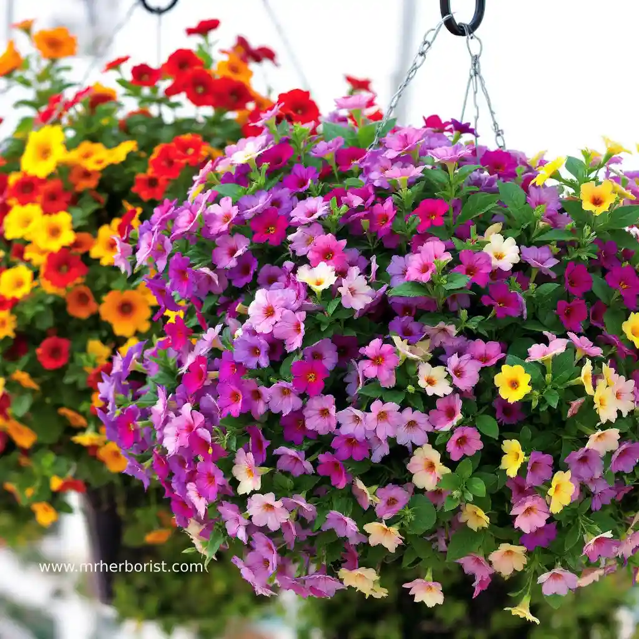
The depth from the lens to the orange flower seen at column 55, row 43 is 107.5 centimeters.
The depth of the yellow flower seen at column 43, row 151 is 99.3 centimeters.
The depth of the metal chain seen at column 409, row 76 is 78.2 centimeters.
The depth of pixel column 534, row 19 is 140.5 centimeters.
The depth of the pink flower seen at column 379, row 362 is 69.8 centimeters.
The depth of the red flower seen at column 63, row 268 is 96.2 centimeters.
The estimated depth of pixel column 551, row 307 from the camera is 72.7 centimeters.
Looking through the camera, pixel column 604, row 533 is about 71.3 centimeters away.
